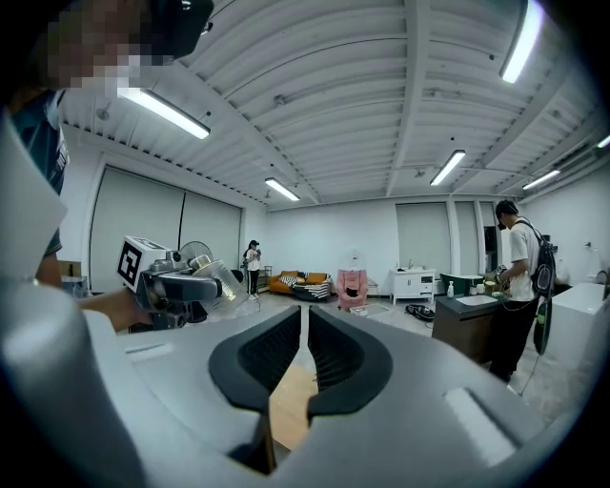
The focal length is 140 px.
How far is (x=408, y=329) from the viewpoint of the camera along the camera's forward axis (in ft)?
5.95

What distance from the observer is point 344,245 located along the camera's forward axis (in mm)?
3971

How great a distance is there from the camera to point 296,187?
11.998ft

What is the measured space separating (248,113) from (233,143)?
2.191 ft

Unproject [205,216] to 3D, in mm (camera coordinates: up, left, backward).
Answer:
(615, 2507, -3224)

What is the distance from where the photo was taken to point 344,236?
3998 mm

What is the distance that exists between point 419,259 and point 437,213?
4.642ft

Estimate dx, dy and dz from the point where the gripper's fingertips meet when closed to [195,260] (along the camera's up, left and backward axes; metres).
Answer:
(0.024, 0.154, -0.078)

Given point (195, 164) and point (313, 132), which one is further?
point (195, 164)

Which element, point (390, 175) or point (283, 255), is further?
point (283, 255)

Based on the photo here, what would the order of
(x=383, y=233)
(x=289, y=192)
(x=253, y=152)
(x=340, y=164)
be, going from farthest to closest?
(x=383, y=233)
(x=289, y=192)
(x=340, y=164)
(x=253, y=152)

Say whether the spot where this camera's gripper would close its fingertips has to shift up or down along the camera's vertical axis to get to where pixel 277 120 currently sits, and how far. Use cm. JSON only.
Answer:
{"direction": "up", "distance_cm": 160.5}

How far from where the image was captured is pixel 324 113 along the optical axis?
1425 mm

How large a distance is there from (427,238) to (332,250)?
106.46 inches

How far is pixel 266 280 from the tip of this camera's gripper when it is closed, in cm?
489.9

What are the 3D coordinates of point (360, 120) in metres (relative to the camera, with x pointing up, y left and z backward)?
(1.550, -0.722, -1.471)

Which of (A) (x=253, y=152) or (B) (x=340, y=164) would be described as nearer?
(A) (x=253, y=152)

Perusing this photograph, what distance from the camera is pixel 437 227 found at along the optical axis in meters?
3.14

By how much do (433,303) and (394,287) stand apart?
1058 millimetres

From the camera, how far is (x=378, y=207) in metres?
3.71

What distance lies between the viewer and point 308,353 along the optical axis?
1.55 metres

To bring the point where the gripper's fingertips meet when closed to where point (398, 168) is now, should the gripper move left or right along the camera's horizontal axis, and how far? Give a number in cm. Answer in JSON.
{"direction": "right", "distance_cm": 168.0}

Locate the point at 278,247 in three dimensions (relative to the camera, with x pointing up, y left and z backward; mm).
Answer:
(-209, 863, -4804)

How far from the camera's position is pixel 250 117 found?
1.44 metres

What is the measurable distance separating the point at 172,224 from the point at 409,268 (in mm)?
5687

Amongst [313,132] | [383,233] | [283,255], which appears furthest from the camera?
[283,255]

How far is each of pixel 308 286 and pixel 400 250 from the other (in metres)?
2.67
